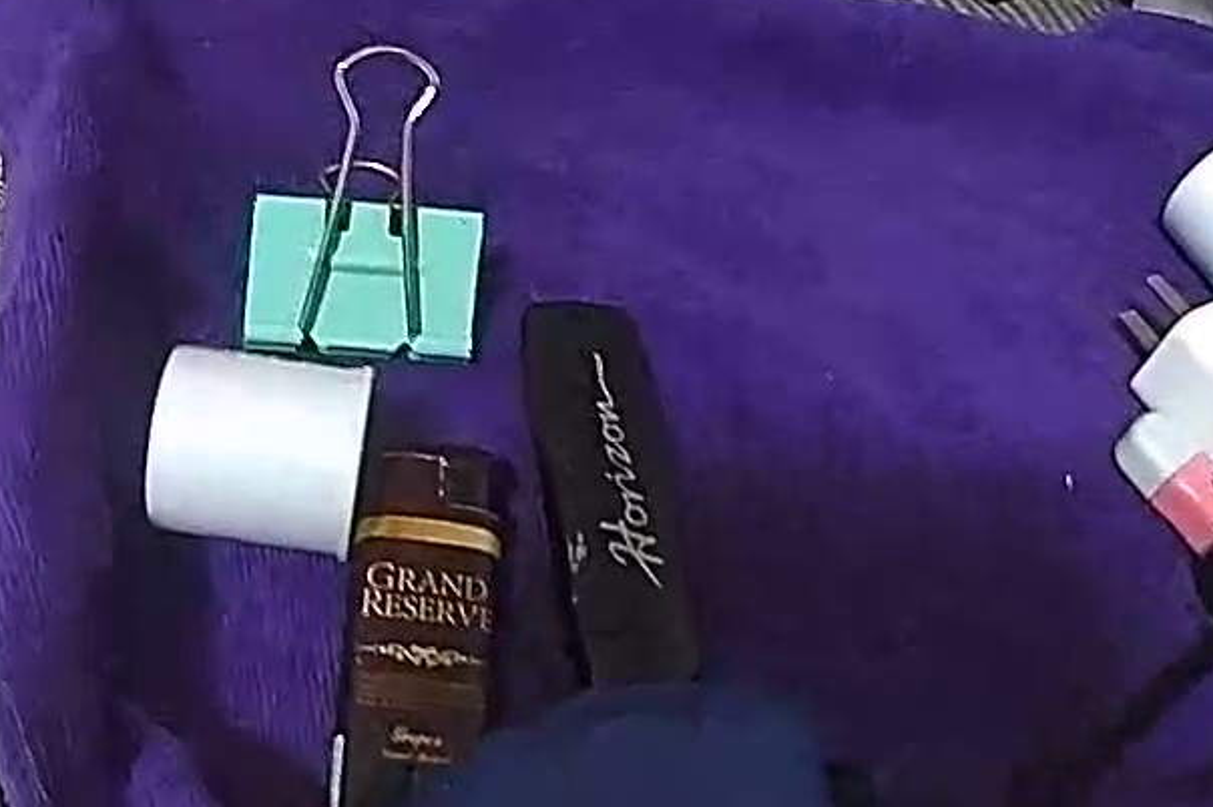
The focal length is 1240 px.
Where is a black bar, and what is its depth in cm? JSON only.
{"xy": [617, 496], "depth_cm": 20.0}
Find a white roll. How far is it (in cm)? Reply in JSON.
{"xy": [256, 446], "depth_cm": 17.2}
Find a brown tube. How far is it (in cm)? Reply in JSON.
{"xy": [426, 627], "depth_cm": 17.9}
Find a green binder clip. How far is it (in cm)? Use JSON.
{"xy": [366, 276], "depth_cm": 21.3}
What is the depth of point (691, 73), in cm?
27.0
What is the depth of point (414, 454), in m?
0.198
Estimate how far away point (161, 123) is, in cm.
21.7
